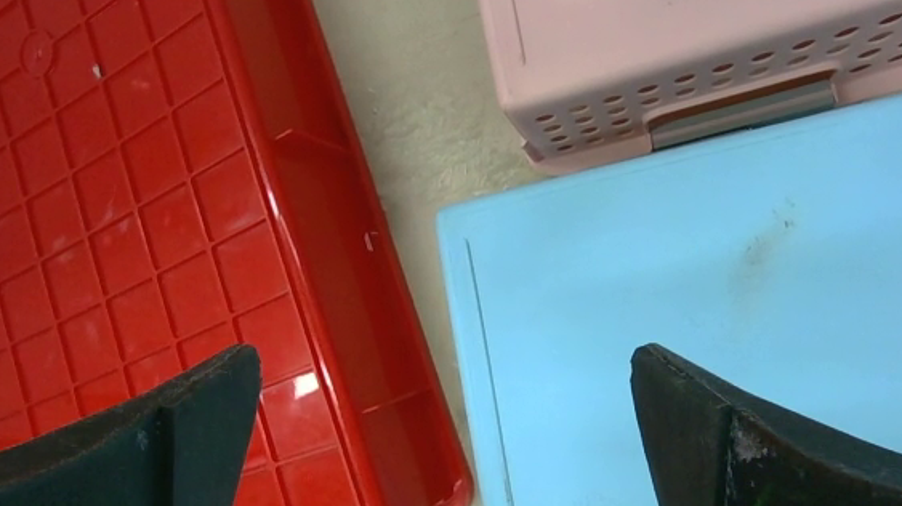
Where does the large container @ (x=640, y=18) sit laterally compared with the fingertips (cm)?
right 7.4
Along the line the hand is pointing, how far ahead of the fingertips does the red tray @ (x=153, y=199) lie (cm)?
16.8
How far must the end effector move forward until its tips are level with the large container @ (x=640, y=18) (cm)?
14.9
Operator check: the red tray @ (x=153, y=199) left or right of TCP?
left
